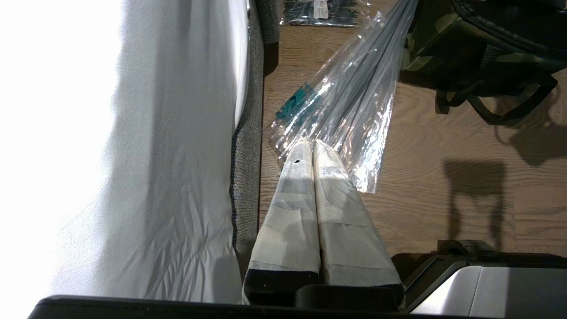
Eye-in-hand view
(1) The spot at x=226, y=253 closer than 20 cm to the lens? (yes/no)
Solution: No.
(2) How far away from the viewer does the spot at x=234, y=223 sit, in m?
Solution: 0.346
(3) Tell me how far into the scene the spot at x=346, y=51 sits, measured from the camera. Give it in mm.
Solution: 719
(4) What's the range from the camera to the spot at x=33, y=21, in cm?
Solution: 13.0
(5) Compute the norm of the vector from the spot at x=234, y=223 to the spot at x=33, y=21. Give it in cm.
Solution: 26.1
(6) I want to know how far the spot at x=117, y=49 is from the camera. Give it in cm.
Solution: 14.5
